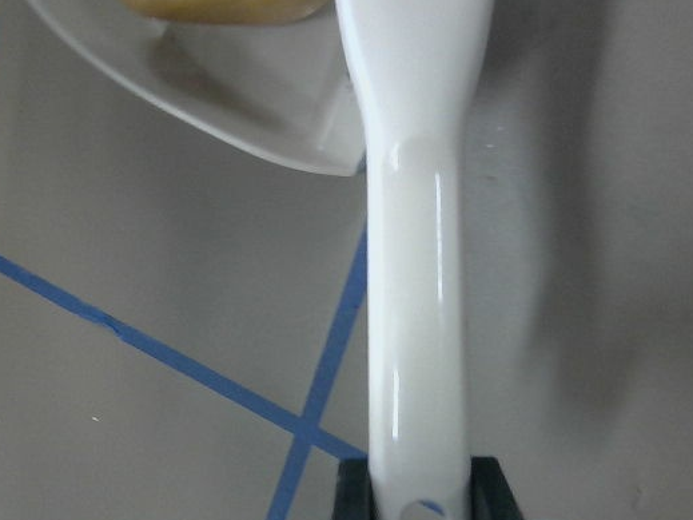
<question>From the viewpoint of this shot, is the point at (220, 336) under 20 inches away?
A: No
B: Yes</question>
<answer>B: Yes</answer>
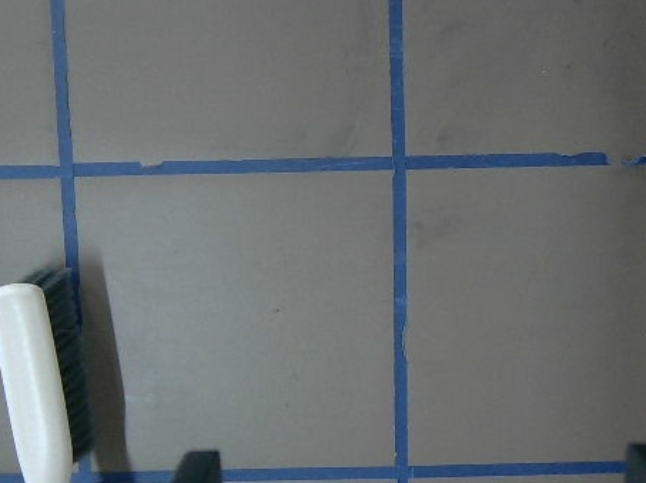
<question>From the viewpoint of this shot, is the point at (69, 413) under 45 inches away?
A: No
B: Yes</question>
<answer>B: Yes</answer>
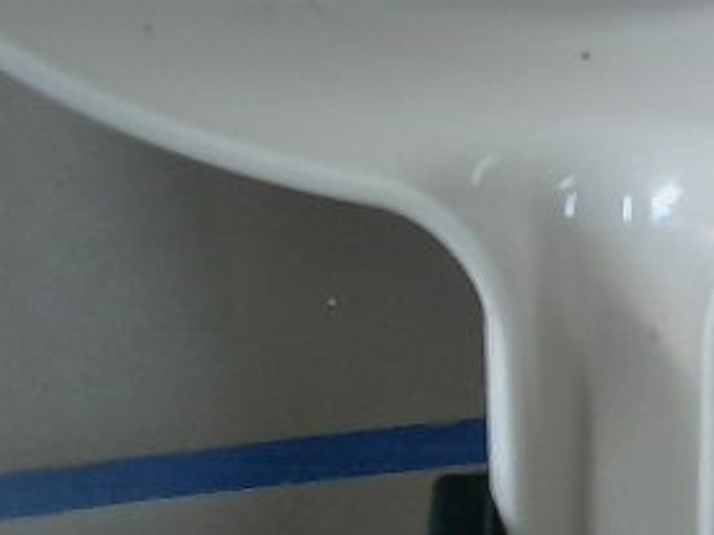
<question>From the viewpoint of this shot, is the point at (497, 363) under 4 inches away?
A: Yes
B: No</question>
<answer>B: No</answer>
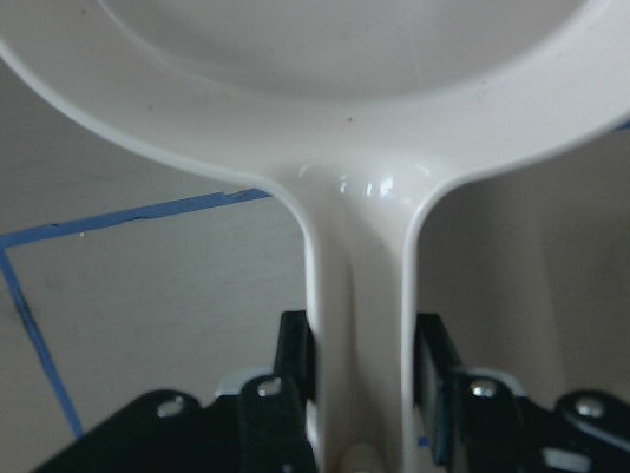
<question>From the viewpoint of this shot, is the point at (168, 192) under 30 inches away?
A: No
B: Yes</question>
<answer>B: Yes</answer>
